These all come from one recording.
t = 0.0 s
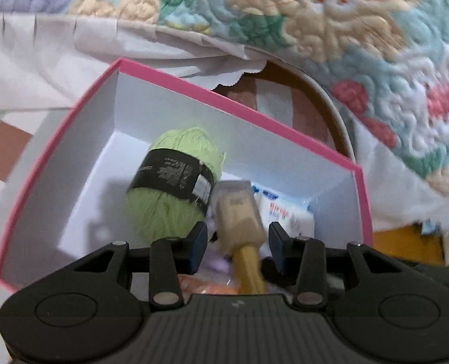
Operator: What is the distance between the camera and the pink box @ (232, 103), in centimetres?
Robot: 21.3
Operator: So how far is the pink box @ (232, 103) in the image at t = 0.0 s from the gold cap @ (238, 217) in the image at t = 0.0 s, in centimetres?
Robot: 10.1
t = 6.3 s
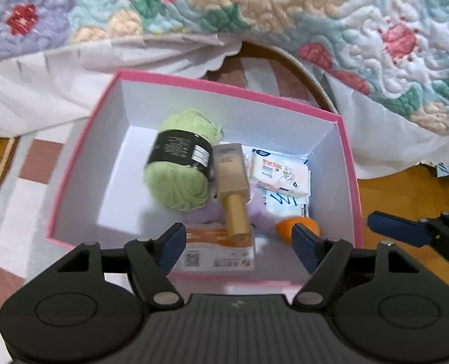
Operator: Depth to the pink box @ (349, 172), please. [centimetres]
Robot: 24.9
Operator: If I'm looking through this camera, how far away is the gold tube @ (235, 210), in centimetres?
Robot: 24.5
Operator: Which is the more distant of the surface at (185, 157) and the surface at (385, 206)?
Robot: surface at (385, 206)
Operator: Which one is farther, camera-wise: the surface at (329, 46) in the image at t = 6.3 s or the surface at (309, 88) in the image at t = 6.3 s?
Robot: surface at (309, 88) in the image at t = 6.3 s
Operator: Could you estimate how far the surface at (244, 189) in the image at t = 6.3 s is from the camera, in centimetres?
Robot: 25.0
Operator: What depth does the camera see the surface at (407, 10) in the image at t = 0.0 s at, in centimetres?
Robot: 11.3
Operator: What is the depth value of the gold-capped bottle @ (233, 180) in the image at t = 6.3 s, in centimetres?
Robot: 25.4
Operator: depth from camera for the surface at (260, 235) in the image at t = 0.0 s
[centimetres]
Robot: 20.5
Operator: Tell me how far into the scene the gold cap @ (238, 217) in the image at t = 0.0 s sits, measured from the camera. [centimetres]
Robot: 20.8
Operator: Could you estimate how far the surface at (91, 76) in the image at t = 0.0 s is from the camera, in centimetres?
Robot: 24.4
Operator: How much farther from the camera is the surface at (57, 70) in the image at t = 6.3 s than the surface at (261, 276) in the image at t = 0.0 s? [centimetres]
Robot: 6.6
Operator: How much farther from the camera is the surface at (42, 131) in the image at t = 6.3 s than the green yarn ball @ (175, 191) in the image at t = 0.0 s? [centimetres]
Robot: 11.4
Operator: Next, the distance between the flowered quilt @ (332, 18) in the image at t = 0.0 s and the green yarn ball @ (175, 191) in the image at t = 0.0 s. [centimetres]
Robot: 19.7
